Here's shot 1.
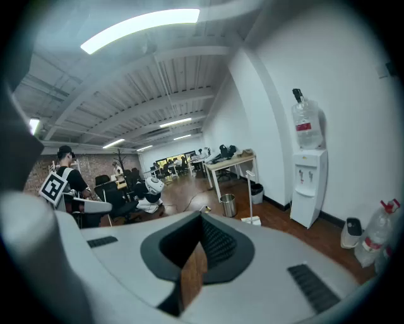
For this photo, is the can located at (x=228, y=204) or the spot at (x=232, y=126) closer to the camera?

The can located at (x=228, y=204).

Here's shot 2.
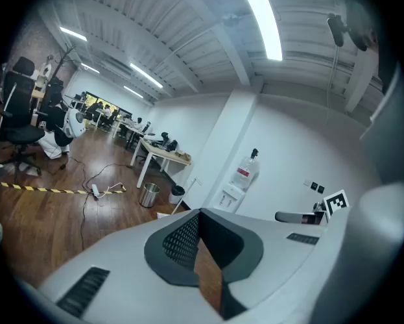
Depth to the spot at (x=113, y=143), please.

268 centimeters.

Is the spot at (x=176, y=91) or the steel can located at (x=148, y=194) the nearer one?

The steel can located at (x=148, y=194).

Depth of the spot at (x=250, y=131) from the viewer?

162 centimeters.

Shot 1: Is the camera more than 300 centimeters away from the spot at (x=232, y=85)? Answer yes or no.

No.

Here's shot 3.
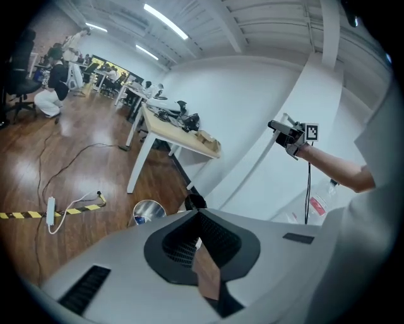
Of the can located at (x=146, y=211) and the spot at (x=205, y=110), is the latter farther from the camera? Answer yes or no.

Yes.

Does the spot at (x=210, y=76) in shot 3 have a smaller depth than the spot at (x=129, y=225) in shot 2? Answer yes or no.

No.

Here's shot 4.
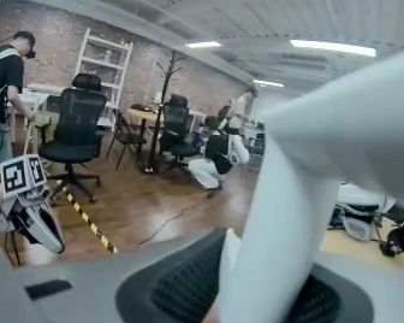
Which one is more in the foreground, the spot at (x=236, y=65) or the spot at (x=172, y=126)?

The spot at (x=172, y=126).

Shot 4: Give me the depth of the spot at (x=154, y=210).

196 centimeters.

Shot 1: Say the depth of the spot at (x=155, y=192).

193 centimeters.

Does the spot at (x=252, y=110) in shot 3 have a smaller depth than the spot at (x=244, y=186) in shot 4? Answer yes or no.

Yes.

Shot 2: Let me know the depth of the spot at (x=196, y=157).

222 centimeters.

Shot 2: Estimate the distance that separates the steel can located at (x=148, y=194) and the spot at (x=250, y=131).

193 centimeters.

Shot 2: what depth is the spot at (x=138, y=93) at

414 centimeters.

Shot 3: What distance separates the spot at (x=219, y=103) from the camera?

152 centimeters.

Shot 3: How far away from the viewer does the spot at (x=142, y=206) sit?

64 centimeters.

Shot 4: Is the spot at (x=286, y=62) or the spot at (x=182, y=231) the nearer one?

The spot at (x=182, y=231).

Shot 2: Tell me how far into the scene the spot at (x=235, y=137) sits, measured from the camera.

151 centimeters.

